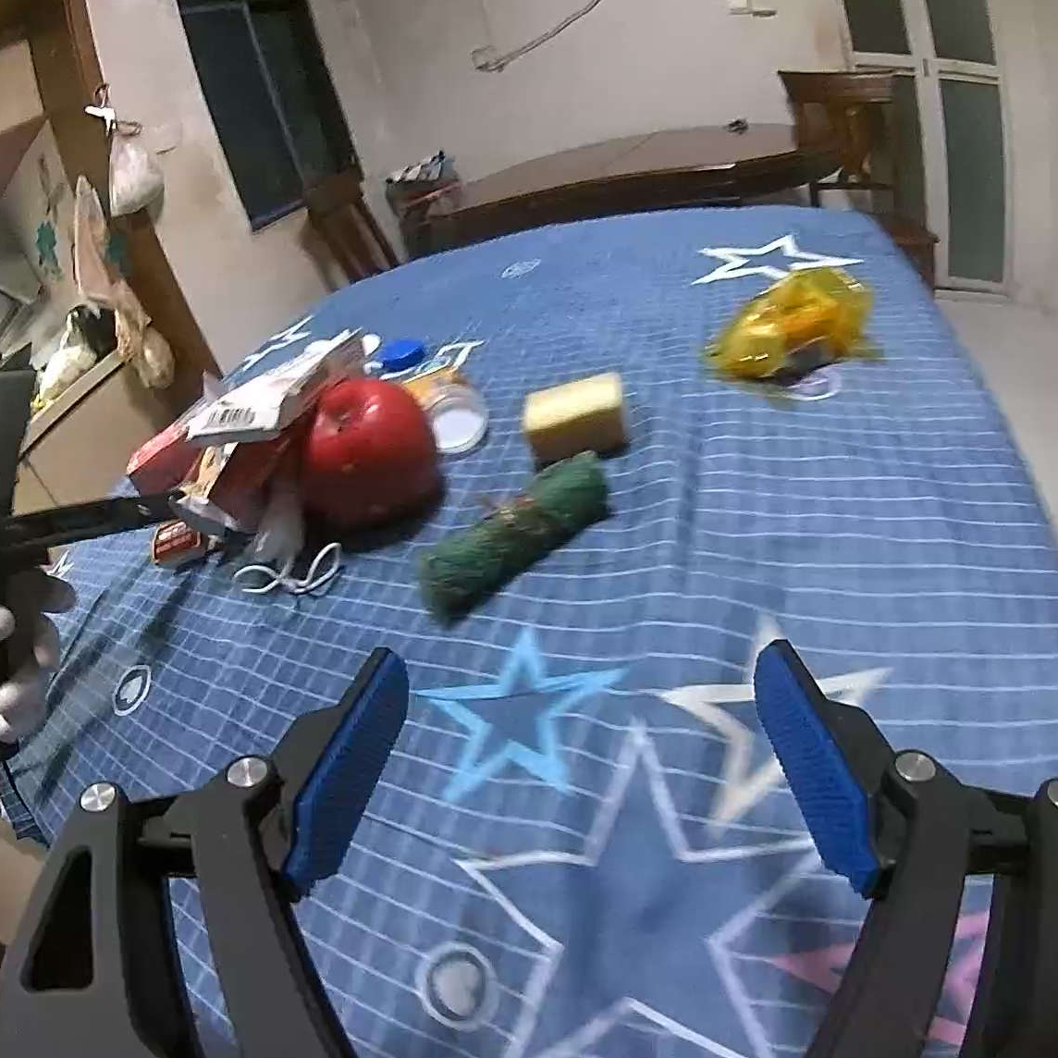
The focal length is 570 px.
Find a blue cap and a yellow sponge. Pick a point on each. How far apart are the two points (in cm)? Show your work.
Blue cap: pixel (401, 357), depth ≈ 42.7 cm
Yellow sponge: pixel (577, 417), depth ≈ 27.1 cm
Difference in the image plane ≈ 16.3 cm
Depth difference = 42.7 − 27.1 = 15.6 cm
Distance = √(difference in the image plane² + depth difference²) = √(16.3² + 15.6²) = 22.6 cm
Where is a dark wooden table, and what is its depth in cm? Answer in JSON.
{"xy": [625, 172], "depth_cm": 96.3}
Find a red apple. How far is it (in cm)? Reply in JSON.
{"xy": [366, 454], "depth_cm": 24.7}
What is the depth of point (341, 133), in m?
1.83
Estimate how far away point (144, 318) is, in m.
1.15
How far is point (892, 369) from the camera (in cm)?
28.0
